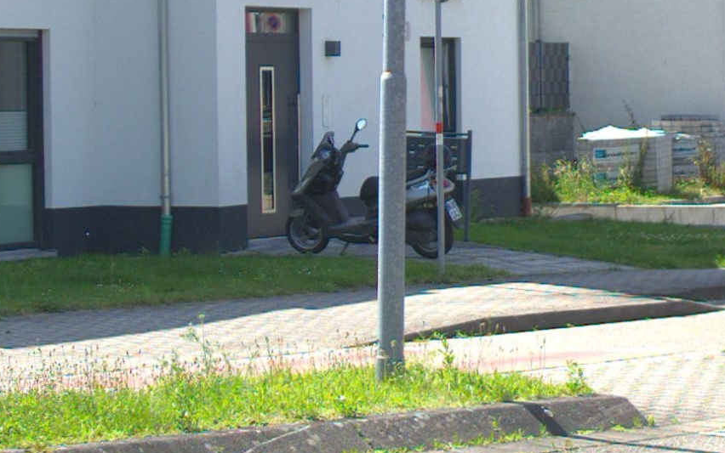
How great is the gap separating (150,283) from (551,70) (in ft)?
47.1

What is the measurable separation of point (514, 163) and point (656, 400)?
2162cm

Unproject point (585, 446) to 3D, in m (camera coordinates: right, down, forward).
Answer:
(1.04, 1.02, 13.70)

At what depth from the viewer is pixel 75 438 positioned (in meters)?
11.9

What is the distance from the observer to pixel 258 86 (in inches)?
1167

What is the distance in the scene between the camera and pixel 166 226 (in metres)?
29.9

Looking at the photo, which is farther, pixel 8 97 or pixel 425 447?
pixel 8 97

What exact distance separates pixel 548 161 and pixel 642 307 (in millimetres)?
14051

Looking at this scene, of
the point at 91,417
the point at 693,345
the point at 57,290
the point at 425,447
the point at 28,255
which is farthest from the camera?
the point at 28,255

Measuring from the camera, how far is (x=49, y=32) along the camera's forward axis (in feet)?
96.1

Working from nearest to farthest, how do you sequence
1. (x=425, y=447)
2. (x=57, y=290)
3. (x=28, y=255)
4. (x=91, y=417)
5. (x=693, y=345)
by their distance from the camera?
(x=91, y=417) < (x=425, y=447) < (x=693, y=345) < (x=57, y=290) < (x=28, y=255)

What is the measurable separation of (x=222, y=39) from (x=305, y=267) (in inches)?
155

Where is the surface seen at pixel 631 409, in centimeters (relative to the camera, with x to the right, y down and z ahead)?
(137, 92, 1490)

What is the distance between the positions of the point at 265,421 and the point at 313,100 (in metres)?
18.3

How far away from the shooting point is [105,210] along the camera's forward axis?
3010 centimetres

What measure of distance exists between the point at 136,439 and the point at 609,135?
3079 cm

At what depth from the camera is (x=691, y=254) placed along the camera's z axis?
3041cm

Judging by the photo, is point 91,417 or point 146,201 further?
point 146,201

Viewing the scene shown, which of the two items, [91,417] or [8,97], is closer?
[91,417]

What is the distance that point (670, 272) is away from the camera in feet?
94.2

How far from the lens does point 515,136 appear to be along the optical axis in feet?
124

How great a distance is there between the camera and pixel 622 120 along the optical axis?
45.7m

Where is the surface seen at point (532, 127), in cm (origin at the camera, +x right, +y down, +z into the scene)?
(222, -130, 3819)
